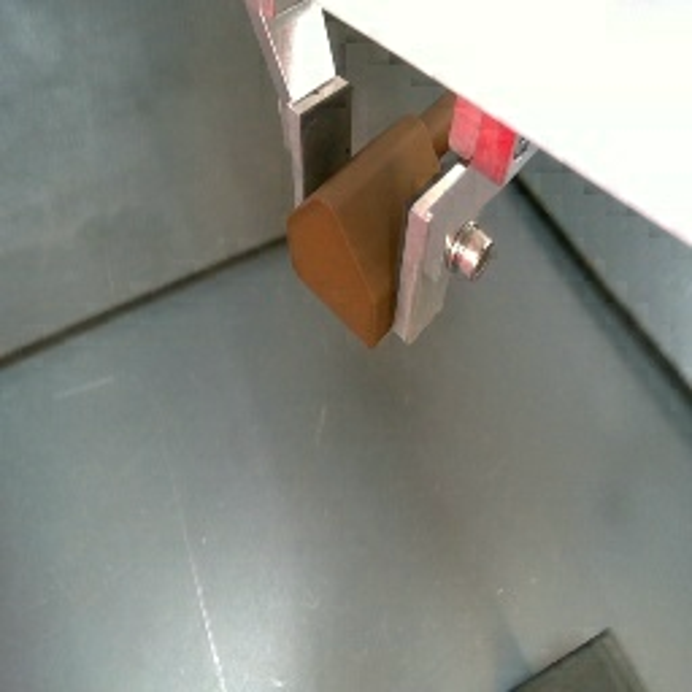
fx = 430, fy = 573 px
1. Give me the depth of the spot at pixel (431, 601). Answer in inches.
Roughly 7.1 in from the viewpoint.
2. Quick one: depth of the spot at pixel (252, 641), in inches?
6.8 in, roughly.
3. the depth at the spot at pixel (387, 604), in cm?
Roughly 17.9 cm from the viewpoint.
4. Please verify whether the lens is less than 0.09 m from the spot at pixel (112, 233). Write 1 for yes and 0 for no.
0
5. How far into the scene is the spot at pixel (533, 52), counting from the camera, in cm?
Somewhere near 6.6 cm.
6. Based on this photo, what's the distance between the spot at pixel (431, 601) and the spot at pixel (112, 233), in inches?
Roughly 8.2 in.
